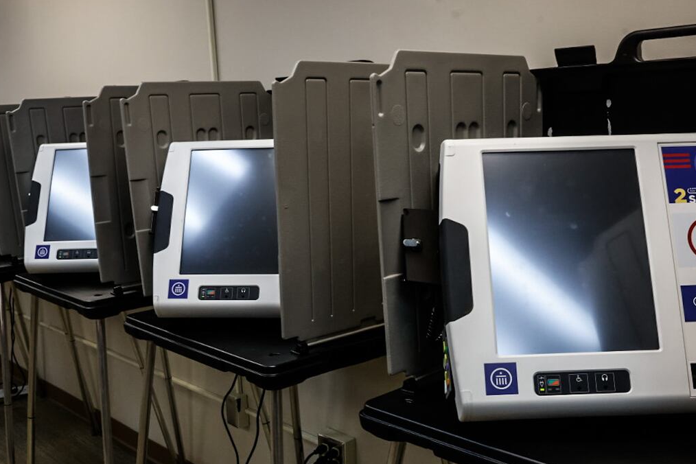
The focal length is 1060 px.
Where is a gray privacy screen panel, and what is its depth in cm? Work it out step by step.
Location: (413, 168)
Edge pixels: (389, 370), (462, 53)
Apparent size = √((462 − 389)² + (370 − 53)²) = 325 px
True size ≈ 47.1 cm
Distance = focal length × true size / apparent size = 1060 × 47.1 / 325 = 153.6 cm
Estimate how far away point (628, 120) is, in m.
1.663
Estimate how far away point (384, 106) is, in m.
1.471
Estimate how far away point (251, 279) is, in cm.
193.7
